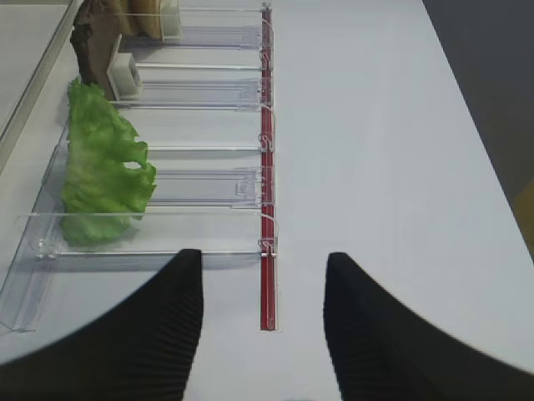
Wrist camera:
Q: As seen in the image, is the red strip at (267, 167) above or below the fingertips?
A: above
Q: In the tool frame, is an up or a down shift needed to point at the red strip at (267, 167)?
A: down
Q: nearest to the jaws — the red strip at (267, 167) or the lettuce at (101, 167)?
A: lettuce
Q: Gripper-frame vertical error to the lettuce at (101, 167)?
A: down: 2.3 cm
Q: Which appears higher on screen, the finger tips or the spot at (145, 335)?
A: the finger tips
